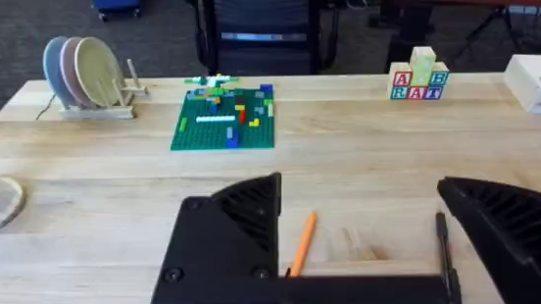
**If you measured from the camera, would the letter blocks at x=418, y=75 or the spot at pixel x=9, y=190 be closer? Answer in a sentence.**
Looking at the letter blocks at x=418, y=75 and the spot at pixel x=9, y=190, the camera sits closer to the spot at pixel x=9, y=190.

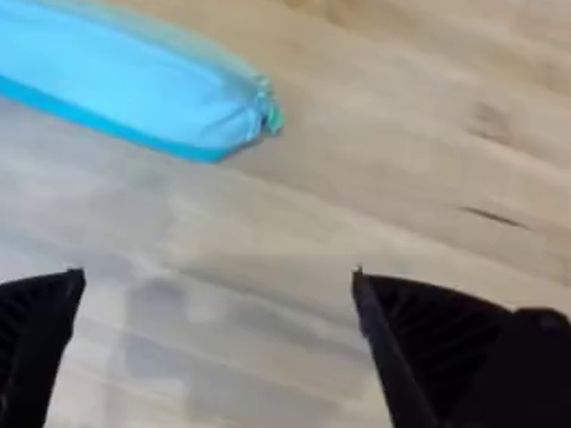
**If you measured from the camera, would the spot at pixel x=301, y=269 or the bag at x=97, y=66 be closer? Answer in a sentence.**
Looking at the spot at pixel x=301, y=269 and the bag at x=97, y=66, the camera sits closer to the bag at x=97, y=66.

